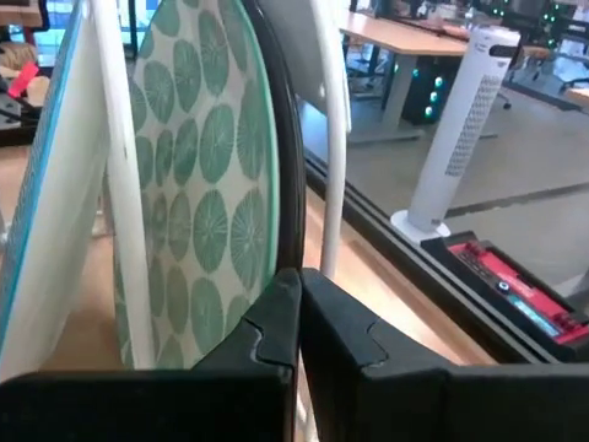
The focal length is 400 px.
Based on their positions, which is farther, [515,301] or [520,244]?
[520,244]

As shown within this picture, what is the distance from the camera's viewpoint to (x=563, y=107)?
4387mm

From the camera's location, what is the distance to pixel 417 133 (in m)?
3.110

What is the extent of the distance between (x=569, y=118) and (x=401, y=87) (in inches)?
95.73

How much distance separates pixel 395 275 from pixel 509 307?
2.802 feet

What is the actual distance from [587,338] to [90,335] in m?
1.118

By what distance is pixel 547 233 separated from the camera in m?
2.203

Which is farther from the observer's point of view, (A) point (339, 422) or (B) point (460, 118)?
(B) point (460, 118)

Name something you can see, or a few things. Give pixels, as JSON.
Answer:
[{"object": "teal plate", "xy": [206, 184]}]

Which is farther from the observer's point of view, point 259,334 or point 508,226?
point 508,226

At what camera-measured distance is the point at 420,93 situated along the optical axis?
310.2 centimetres

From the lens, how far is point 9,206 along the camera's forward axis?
34.7cm

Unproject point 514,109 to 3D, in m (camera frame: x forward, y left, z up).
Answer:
(4.106, -2.210, 1.118)

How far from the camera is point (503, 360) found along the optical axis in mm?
282

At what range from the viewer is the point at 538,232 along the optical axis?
220.2 cm

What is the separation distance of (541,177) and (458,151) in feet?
4.910

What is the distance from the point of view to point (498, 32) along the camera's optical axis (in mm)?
1466

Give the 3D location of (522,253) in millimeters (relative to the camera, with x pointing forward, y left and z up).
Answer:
(2010, -1113, -159)
